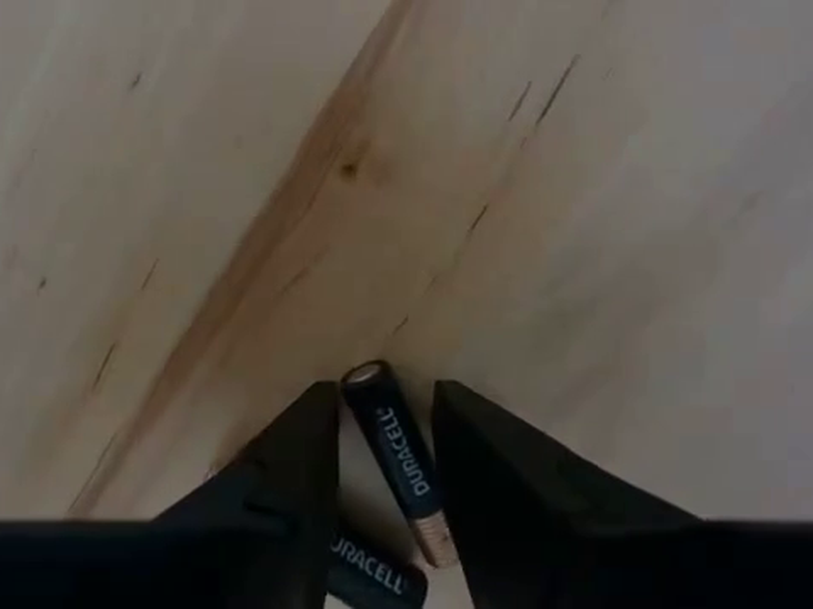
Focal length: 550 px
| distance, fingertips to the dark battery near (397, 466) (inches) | 0.6 |
